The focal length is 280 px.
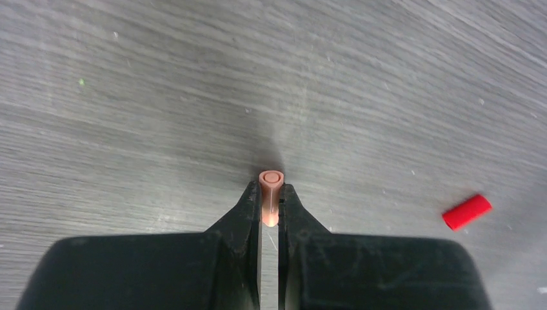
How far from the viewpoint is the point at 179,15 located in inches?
4.01

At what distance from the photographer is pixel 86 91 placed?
0.110 metres

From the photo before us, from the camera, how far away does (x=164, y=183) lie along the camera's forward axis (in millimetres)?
141

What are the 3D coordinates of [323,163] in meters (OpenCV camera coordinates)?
(0.028, 0.004, 0.154)

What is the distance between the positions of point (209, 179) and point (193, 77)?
54 millimetres

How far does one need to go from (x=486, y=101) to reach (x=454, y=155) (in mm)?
35

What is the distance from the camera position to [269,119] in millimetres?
132

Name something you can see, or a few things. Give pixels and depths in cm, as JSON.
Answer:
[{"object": "table", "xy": [129, 97], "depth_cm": 11.4}, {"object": "salmon cap", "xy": [271, 178], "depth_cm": 14.0}]

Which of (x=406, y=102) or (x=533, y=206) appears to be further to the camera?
(x=533, y=206)

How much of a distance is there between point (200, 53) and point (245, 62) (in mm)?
18

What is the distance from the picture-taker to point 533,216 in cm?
22.9

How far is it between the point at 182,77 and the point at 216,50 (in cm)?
1.8

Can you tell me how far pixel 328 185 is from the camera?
6.43 inches

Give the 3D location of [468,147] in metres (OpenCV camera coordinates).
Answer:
(0.120, -0.006, 0.169)

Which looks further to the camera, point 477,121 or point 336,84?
point 477,121

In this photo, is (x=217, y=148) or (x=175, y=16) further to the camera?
(x=217, y=148)

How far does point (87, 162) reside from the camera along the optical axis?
4.98 inches

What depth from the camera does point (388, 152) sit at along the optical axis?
0.521ft
